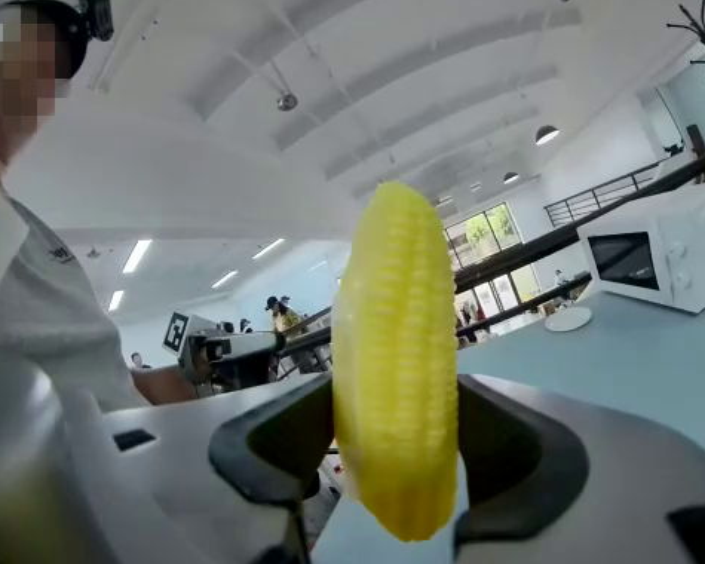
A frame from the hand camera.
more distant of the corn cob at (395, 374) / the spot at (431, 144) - The spot at (431, 144)
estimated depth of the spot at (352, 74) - 2.36 m
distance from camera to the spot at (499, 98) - 3.08 m
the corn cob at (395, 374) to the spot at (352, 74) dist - 3.62 m
